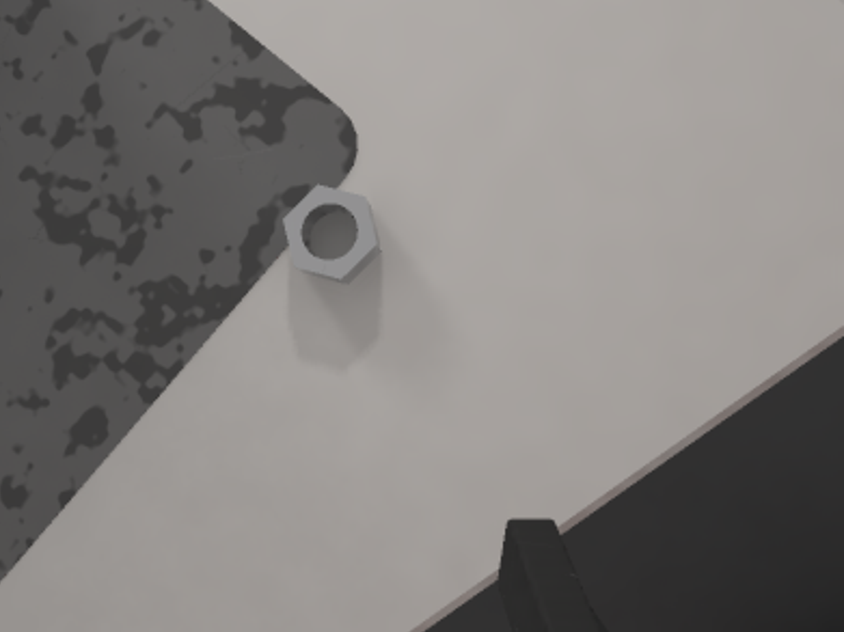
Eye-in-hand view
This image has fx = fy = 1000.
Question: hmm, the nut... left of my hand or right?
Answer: Right.

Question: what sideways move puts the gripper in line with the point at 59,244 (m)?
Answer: Left 0.039 metres.

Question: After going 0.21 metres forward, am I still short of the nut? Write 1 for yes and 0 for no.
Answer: 0

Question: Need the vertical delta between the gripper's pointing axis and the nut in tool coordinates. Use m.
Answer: Up 0.019 metres.

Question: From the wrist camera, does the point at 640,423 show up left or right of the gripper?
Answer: Right.

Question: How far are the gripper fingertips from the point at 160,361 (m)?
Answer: 0.095 metres.

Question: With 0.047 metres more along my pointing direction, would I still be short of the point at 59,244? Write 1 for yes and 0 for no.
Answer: 1

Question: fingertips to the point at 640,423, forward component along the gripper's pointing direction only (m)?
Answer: 0.064 metres.

